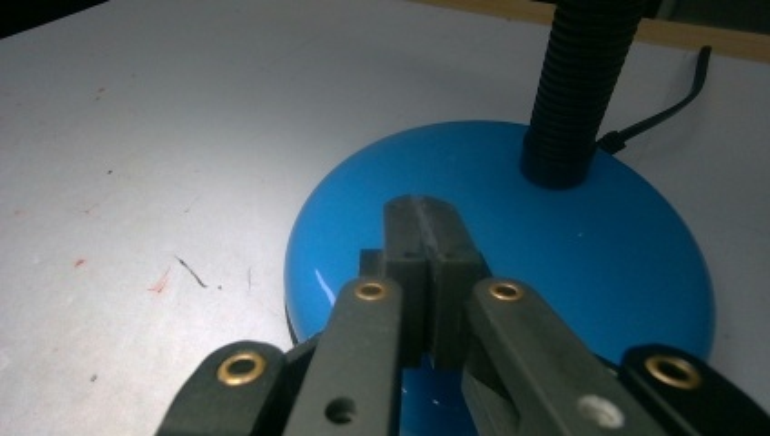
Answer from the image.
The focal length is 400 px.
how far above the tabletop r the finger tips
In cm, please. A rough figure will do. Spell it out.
Four centimetres.
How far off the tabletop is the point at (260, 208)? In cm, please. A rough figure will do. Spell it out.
Zero centimetres.
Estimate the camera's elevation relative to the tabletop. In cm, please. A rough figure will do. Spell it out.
Thirteen centimetres.
